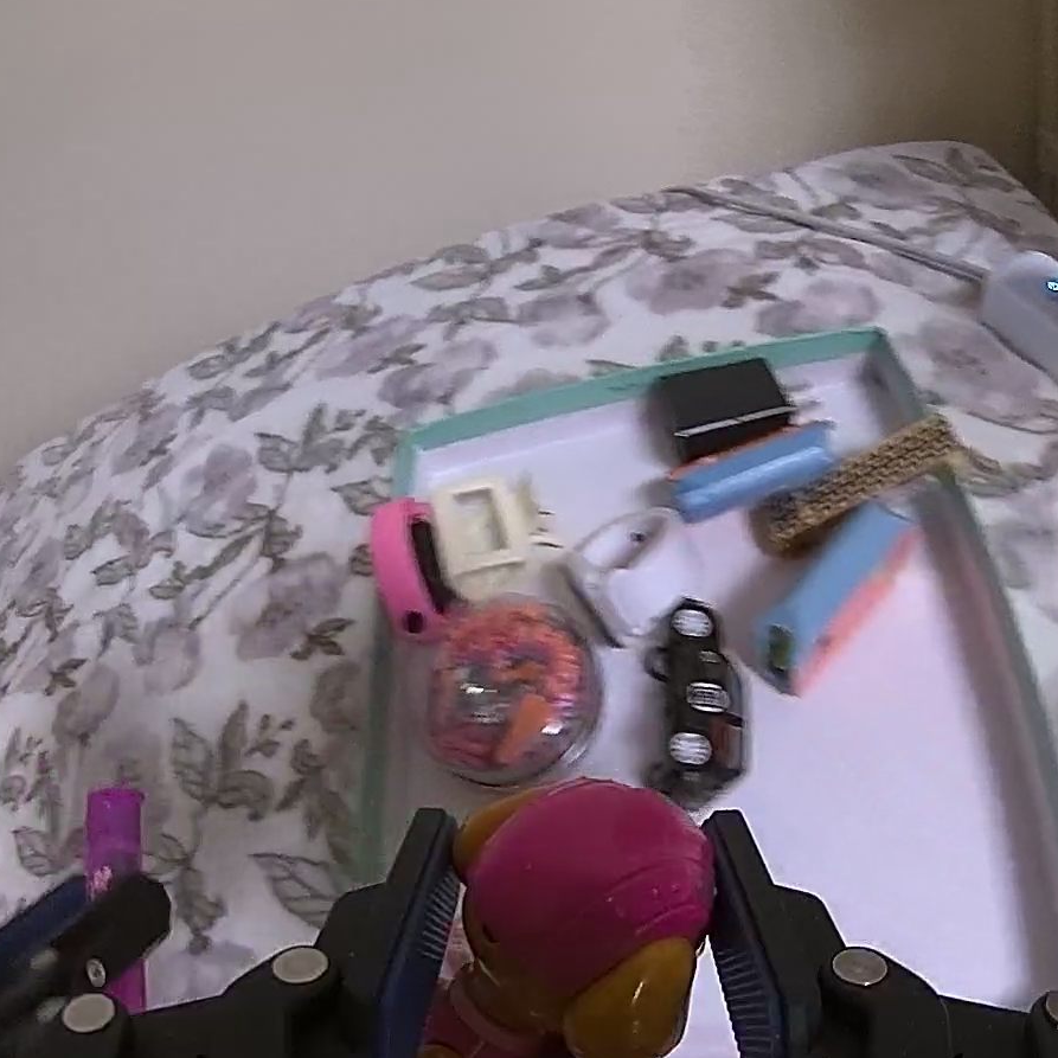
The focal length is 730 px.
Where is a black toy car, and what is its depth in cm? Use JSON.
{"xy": [705, 730], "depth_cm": 22.2}
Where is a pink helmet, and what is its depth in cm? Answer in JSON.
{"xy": [600, 869], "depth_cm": 9.2}
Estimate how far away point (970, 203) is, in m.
0.36
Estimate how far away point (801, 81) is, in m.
0.39
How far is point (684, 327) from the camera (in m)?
0.36
